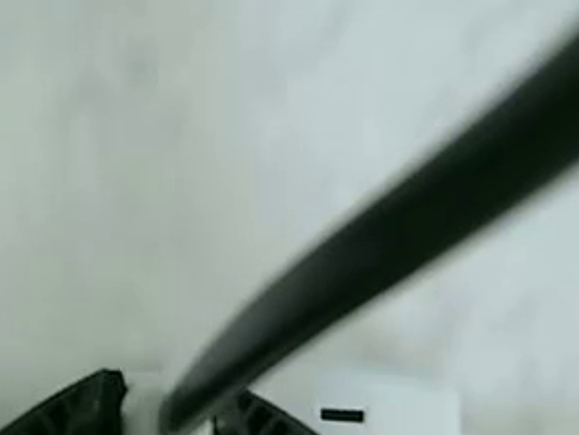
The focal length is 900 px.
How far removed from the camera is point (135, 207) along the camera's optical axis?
168 millimetres

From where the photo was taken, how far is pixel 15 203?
0.167 metres

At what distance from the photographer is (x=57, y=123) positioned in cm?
17.3

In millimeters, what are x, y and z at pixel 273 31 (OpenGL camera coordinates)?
(-3, 37, -181)

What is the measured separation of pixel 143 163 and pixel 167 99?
14 millimetres

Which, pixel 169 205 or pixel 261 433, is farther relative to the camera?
pixel 169 205

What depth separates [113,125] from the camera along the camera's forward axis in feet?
0.568

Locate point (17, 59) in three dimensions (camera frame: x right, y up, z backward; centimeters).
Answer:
(-5.4, 3.1, -17.7)

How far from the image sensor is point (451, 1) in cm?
18.5

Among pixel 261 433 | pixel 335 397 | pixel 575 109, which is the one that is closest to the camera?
pixel 575 109

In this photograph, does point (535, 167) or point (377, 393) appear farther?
point (377, 393)

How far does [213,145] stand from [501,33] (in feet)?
0.198

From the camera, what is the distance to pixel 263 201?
169 mm

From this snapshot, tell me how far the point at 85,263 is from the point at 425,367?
0.064m

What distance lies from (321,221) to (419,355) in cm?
3.0

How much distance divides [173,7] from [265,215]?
48 millimetres

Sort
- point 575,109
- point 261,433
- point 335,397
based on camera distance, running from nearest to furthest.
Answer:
point 575,109
point 261,433
point 335,397

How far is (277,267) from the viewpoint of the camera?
16.6 cm

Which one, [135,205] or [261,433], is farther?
[135,205]

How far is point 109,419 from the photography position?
0.122 m

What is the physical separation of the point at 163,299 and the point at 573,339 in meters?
0.073

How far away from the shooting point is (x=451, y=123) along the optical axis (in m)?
0.176

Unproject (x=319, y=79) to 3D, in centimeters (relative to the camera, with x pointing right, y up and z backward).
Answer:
(0.6, 2.7, -17.8)
